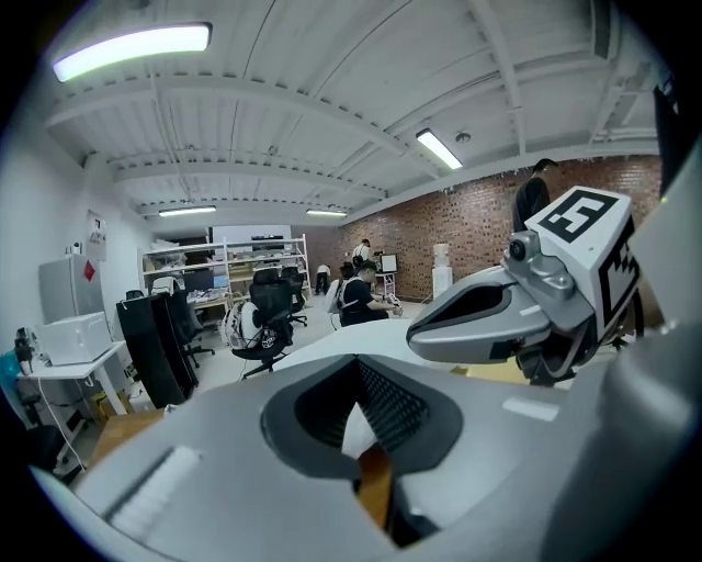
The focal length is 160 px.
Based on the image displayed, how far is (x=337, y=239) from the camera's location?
6168 mm

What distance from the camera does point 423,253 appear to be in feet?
12.17

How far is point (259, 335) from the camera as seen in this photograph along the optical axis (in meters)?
1.50

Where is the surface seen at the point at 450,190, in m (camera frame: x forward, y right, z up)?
(3.171, 2.112, 1.889)

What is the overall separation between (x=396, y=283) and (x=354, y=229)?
245.8cm

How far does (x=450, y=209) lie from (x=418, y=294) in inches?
81.95

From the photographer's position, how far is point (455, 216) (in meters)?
3.12

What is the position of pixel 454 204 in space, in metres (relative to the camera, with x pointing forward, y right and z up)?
(3.118, 2.141, 1.523)

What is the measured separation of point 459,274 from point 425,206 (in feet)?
5.85

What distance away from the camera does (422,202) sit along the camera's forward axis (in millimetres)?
3692

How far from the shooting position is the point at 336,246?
20.441 feet

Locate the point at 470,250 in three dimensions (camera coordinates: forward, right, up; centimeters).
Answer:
(292.9, 229.6, 49.1)

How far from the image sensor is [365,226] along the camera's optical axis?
204.14 inches

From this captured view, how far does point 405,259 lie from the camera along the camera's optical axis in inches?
161.43

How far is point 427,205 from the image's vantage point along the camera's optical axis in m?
3.61

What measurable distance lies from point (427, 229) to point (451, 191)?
1.03 meters
